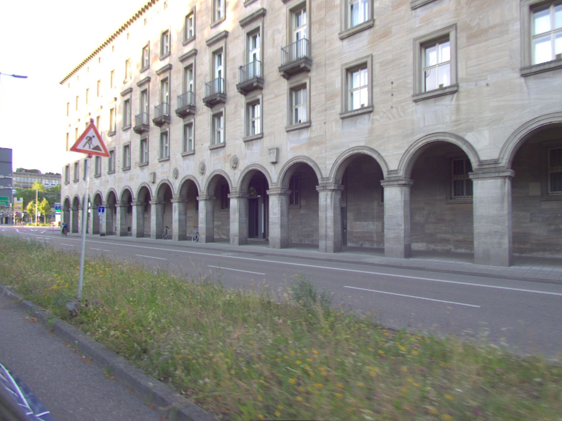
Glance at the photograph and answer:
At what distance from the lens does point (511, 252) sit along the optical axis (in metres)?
11.9

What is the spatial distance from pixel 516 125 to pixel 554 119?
1059mm

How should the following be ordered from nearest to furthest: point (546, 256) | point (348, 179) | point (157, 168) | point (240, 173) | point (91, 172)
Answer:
point (546, 256) < point (348, 179) < point (240, 173) < point (157, 168) < point (91, 172)

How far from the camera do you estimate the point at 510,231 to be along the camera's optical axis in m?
12.0

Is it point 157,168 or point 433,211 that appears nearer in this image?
point 433,211

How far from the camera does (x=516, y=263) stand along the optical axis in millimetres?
12577

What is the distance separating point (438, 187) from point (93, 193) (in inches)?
1445

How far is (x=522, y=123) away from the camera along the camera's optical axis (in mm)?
11682

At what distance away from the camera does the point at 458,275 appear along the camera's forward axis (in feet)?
36.8

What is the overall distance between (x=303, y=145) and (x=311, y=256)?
5.96 m

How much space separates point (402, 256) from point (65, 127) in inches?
1941

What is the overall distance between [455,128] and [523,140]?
2281mm

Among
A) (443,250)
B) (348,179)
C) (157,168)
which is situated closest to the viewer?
(443,250)

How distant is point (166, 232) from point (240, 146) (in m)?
17.1

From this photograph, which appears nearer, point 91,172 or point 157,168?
point 157,168

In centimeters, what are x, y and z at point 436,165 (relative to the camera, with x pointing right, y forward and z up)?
(765, 1703, 218)

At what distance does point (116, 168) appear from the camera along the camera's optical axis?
3556cm

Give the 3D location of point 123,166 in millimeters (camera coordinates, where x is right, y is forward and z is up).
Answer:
(-15218, 34379, 4164)

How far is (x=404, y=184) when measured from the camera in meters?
14.6

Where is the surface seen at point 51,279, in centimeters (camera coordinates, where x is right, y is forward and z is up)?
(-461, 721, -134)

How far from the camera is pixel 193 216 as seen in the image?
32.0 metres

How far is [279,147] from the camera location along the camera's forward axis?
19.8m

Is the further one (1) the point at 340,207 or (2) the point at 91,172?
(2) the point at 91,172
